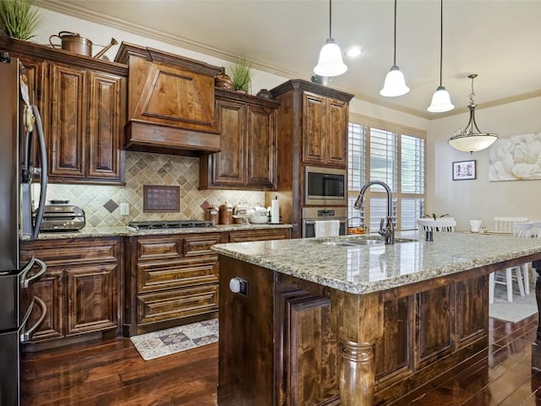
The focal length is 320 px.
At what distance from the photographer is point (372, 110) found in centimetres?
549

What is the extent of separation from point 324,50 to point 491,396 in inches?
93.8

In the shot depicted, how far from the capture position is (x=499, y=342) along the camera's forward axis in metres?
2.61

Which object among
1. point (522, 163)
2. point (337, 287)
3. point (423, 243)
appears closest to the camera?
point (337, 287)

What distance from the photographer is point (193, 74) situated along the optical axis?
322 centimetres

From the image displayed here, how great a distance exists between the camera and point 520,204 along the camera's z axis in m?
5.11

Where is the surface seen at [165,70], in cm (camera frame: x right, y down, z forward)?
(-98, -124, 307)

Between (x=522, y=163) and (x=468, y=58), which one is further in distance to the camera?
(x=522, y=163)

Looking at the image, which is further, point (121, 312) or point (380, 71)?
point (380, 71)

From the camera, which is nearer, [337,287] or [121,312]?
[337,287]

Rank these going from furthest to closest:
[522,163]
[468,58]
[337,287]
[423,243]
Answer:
[522,163] → [468,58] → [423,243] → [337,287]

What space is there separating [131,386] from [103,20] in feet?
10.5

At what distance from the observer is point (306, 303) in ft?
4.76

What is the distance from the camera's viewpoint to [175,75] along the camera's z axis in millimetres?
3121

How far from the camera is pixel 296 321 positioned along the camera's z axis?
1419 mm

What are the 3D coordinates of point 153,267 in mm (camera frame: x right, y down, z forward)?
(-1016, 564, 2869)

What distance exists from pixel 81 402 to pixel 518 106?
21.8 feet

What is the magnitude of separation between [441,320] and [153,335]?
2281 millimetres

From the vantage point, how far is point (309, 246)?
5.93ft

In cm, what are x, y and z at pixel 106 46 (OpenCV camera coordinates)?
(-161, -154, 324)

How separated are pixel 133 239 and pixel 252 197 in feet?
5.50

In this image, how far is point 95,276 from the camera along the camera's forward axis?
8.80ft

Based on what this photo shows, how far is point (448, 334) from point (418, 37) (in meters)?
3.01
